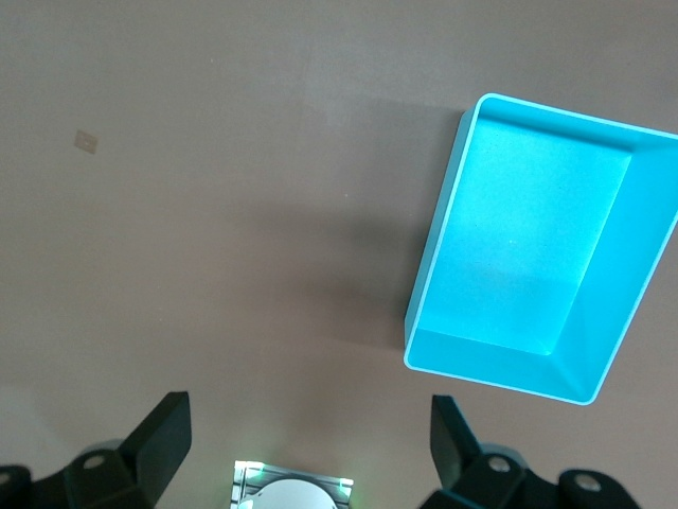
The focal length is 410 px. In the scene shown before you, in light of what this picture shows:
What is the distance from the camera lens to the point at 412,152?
1.718 feet

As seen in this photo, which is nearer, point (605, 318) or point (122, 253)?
point (605, 318)

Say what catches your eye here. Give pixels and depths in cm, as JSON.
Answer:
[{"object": "bin", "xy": [519, 249], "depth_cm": 55.0}]

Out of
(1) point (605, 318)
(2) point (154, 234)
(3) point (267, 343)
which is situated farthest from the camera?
(3) point (267, 343)

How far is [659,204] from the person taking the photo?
0.45 metres

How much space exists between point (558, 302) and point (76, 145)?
69.2 centimetres

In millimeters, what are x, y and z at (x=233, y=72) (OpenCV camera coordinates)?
(-135, -229, 509)

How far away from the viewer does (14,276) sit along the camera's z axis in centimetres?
60.2

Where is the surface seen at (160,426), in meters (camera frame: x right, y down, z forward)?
(-0.056, 0.052, 0.125)

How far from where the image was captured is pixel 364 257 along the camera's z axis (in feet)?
1.86

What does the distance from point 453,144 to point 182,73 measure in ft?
1.16

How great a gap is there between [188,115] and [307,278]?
0.27m

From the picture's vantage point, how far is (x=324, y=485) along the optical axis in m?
0.68

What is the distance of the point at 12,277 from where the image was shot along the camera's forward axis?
0.60 m

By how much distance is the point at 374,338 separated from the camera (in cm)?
60.0

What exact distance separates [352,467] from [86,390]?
0.45 m

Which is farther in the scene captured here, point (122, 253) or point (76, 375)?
point (76, 375)

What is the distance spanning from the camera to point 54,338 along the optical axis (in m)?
0.63
